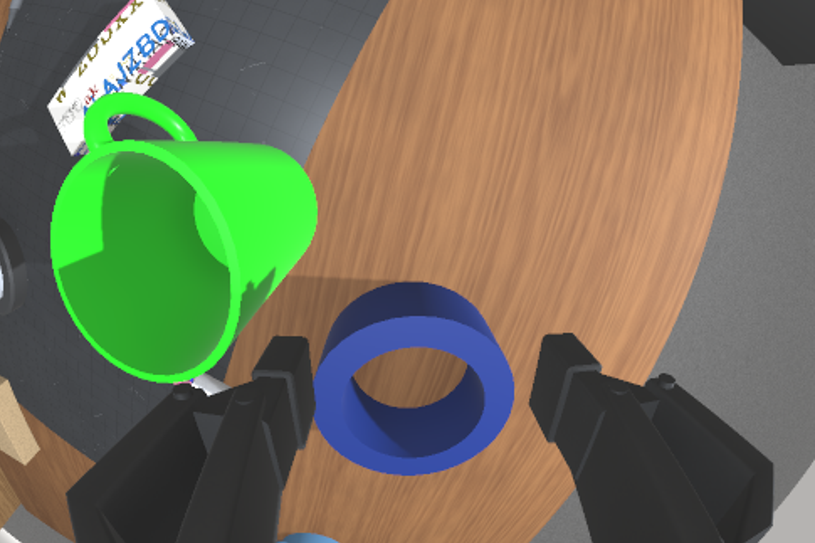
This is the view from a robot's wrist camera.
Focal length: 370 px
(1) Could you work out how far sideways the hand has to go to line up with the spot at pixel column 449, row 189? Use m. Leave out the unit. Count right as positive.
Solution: 0.022
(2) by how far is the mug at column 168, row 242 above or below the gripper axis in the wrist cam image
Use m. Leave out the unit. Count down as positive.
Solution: -0.021
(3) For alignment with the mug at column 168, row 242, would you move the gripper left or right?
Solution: left
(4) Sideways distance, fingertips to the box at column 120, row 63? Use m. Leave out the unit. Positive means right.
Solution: -0.164
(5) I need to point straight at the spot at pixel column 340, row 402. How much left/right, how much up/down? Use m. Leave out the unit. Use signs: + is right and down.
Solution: [-0.036, 0.063]
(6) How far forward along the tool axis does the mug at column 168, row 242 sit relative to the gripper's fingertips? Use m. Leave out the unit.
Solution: 0.077
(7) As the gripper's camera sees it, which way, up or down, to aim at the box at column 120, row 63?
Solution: up
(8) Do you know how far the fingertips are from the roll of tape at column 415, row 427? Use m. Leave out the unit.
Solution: 0.141
